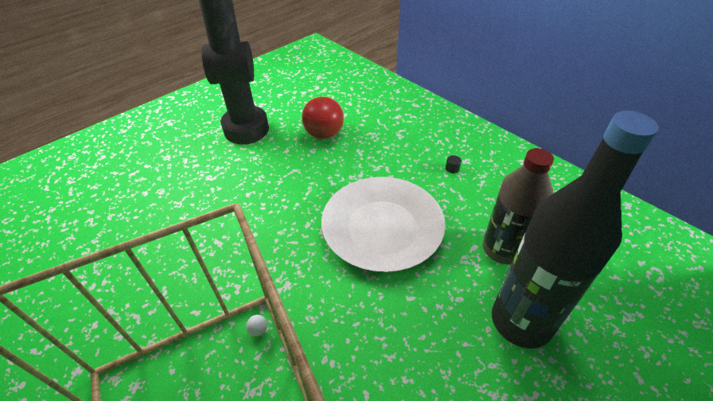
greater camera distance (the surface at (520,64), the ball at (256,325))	the surface at (520,64)
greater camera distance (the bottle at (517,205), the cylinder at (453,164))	the cylinder
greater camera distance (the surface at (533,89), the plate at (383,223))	the surface at (533,89)
